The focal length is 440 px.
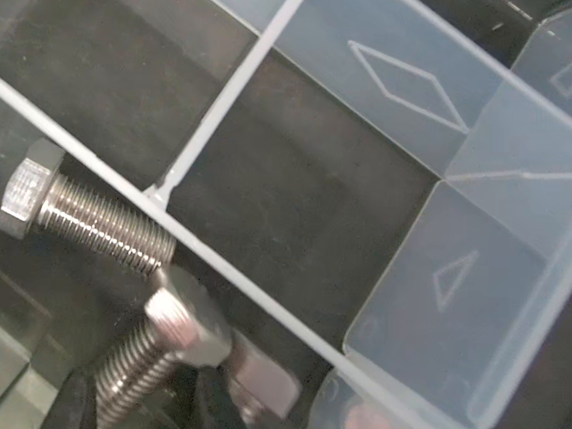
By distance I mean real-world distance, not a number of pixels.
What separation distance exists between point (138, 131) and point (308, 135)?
55 millimetres

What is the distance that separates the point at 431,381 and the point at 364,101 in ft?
0.234

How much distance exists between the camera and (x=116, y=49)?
0.128 m

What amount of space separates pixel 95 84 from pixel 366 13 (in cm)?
8.0

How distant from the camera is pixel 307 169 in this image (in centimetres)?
15.0

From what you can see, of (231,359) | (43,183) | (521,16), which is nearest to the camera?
(43,183)

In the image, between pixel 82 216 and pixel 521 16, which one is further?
pixel 521 16

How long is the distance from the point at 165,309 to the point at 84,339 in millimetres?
37

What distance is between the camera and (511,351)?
107 mm

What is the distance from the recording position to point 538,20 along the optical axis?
0.172 m

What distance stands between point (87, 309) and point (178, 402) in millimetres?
38

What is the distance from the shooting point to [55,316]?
12.5 centimetres

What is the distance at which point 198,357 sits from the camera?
0.380 ft

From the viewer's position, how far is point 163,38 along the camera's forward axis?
13.3 cm

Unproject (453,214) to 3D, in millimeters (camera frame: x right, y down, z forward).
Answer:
(44, -1, 147)

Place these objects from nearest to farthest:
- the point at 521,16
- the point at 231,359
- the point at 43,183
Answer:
the point at 43,183 < the point at 231,359 < the point at 521,16

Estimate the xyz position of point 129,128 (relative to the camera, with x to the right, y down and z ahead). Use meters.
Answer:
(-0.049, -0.025, 0.130)

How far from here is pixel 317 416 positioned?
5.67 inches

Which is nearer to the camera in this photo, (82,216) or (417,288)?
(82,216)

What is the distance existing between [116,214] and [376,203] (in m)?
0.085

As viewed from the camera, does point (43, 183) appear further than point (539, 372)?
No

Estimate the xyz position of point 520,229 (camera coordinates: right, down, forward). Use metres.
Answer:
(0.050, 0.002, 0.124)

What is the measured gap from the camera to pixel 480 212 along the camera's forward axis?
13.9cm
